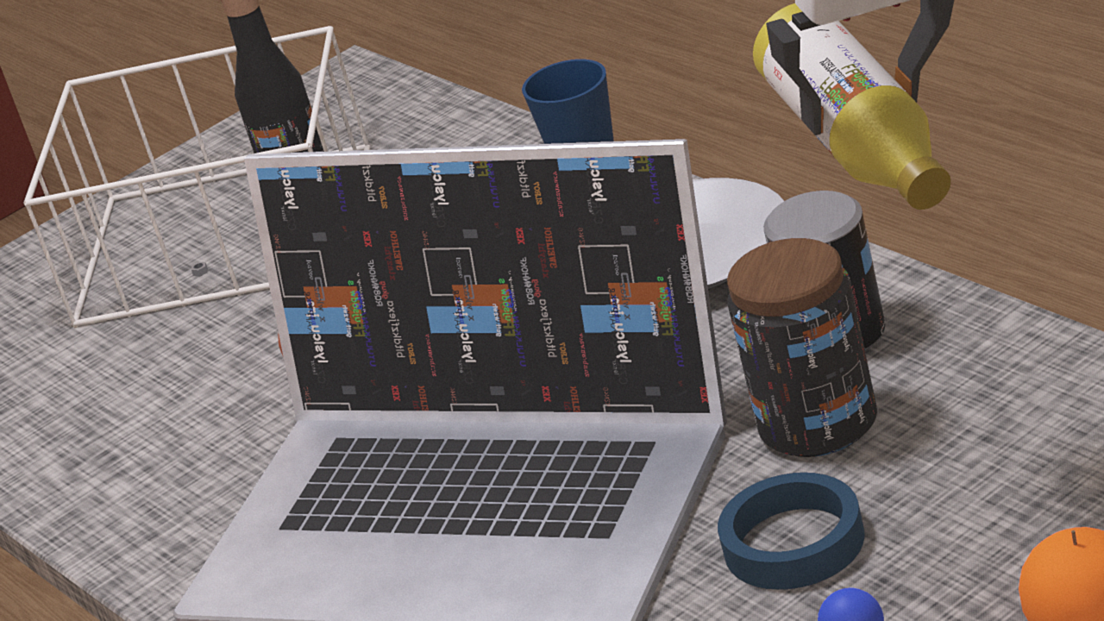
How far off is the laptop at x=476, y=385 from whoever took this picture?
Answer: 207 cm
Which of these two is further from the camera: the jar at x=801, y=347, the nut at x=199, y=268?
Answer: The nut
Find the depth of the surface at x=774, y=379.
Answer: 193 cm
